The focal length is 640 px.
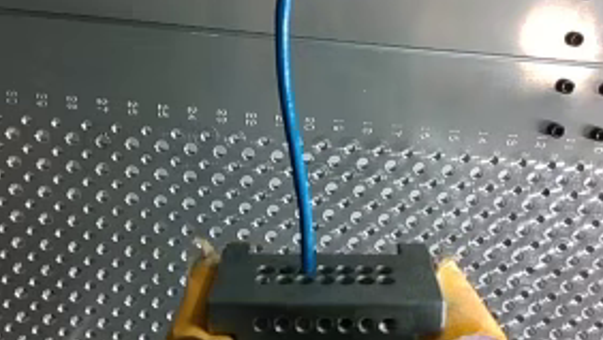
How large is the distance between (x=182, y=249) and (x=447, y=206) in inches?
7.60

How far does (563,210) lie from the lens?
454mm

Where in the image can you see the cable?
(289, 116)

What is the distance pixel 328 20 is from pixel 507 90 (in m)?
0.129

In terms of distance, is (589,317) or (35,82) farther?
(589,317)

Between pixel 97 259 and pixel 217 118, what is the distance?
13.8cm

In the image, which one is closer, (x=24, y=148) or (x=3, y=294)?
(x=24, y=148)

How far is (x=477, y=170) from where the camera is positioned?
1.477 ft

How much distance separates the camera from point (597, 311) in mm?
476

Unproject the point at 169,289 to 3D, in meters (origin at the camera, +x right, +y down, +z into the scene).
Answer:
(-0.097, 0.089, 0.476)

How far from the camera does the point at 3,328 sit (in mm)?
485

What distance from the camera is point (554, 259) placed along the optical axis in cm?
46.5

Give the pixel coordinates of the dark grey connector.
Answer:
[326, 285]

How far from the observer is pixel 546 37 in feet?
1.383

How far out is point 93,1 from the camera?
41.9cm

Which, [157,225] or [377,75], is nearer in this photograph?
[377,75]

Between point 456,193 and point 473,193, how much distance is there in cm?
1.2

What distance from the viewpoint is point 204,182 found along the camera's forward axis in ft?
1.482

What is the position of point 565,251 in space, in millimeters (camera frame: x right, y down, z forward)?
(192, 59, 463)
